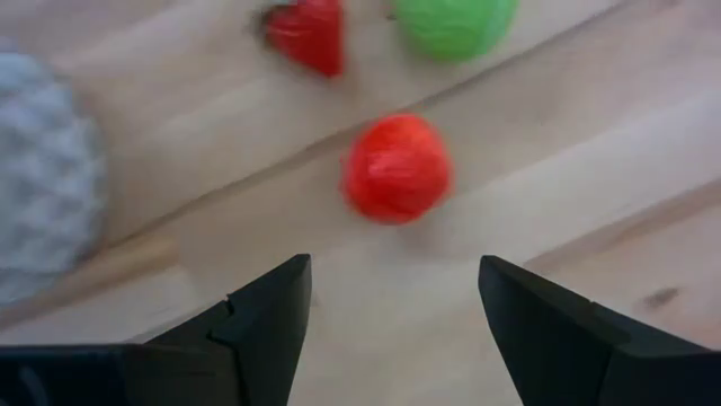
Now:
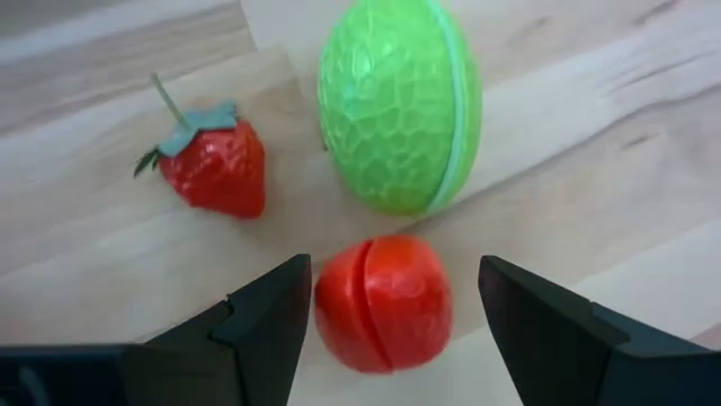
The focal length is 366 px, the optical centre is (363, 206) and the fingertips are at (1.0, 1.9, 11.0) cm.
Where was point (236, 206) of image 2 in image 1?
[322, 60]
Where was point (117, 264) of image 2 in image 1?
[227, 120]
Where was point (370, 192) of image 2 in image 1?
[429, 32]
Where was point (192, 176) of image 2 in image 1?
[295, 26]
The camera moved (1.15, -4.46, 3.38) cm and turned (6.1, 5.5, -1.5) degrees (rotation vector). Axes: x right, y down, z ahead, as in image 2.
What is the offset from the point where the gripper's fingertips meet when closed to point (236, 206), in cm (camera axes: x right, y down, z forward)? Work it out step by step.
Match in image 1: (322, 60)
Lens distortion: small
Corrected for the turn = (322, 60) rotated by (-6.1, -5.5, 1.5) degrees = (291, 100)
Parallax in y = 100 - 206 = -106 px
Pixels from centre = 100 - 206 = -106 px
Depth = (focal length * move down - pixels from centre * move ahead) / parallax = (366 * (-4.46) - (-106) * 3.38) / (-106) = (-1632.36 - (-358.28)) / (-106) = -1274.08 / (-106) = 12.0 cm
Right of the camera = (x - centre x) * depth / focal length = (236 - 363) * 12.0 / 366 = -4.2 cm
Down from the camera = (y - centre y) * depth / focal length = (206 - 206) * 12.0 / 366 = 0.0 cm
From the fingertips = (right, down, depth) - fingertips = (-4.2, 0.0, 12.0) - (1.0, 1.9, 11.0) = (-5.2, -1.9, 1.0) cm
Between the fingers? no
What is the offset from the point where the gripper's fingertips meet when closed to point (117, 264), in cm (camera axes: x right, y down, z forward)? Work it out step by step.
Match in image 1: (227, 120)
Lens distortion: small
Corrected for the turn = (227, 120) rotated by (-6.1, -5.5, 1.5) degrees = (190, 154)
Parallax in y = 154 - 264 = -110 px
Pixels from centre = 154 - 206 = -52 px
Depth = (focal length * move down - pixels from centre * move ahead) / parallax = (366 * (-4.46) - (-52) * 3.38) / (-110) = (-1632.36 - (-175.76)) / (-110) = -1456.6 / (-110) = 13.2 cm
Right of the camera = (x - centre x) * depth / focal length = (117 - 363) * 13.2 / 366 = -8.9 cm
Down from the camera = (y - centre y) * depth / focal length = (264 - 206) * 13.2 / 366 = 2.1 cm
From the fingertips = (right, down, depth) - fingertips = (-8.9, 2.1, 13.2) - (1.0, 1.9, 11.0) = (-9.9, 0.2, 2.2) cm
Between the fingers? no
